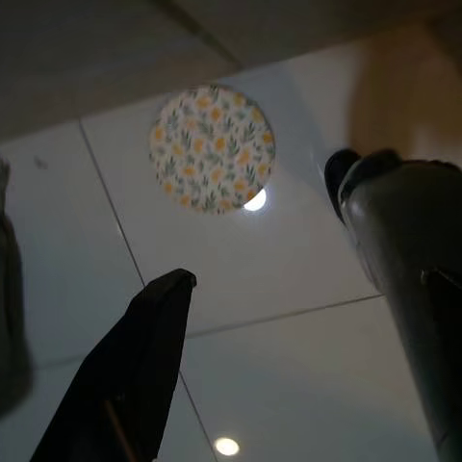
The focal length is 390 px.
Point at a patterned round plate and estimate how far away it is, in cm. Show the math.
Location: (212, 143)
Opposite edges: (155, 168), (270, 130)
Size in the image = √((270 − 155)² + (168 − 130)²) = 121 px
Physical size ≈ 19.2 cm
Depth = focal length × physical size ÷ size in the image = 390 × 19.2 ÷ 121 = 61.9 cm
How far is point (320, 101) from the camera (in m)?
0.587
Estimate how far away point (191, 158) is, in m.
0.614
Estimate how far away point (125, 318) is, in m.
0.081
